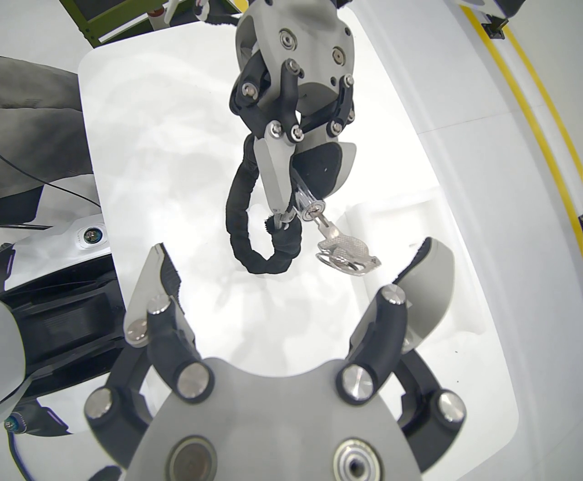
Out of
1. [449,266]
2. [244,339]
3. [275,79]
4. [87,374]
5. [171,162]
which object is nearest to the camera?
[449,266]

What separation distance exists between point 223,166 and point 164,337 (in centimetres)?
35.0

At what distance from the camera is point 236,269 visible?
0.359 meters

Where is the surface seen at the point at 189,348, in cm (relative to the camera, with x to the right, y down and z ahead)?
(-3.0, 3.8, 7.0)

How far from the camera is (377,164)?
40.8cm

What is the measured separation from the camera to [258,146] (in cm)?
12.8

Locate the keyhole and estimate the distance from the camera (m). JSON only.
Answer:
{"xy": [314, 210], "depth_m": 0.135}

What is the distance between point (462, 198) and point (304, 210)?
1428 mm

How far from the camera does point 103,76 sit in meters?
0.387

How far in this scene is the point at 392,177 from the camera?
0.406 meters

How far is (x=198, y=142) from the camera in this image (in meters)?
0.385

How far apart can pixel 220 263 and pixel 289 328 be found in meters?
0.156

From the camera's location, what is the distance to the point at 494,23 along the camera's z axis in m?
1.285

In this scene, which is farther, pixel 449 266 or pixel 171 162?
pixel 171 162

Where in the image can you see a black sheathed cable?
(238, 220)

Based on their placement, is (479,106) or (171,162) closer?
(171,162)

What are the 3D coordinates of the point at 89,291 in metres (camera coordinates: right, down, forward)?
(-0.573, 0.180, 0.628)

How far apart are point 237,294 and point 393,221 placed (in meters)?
0.300

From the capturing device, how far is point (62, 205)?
0.873m
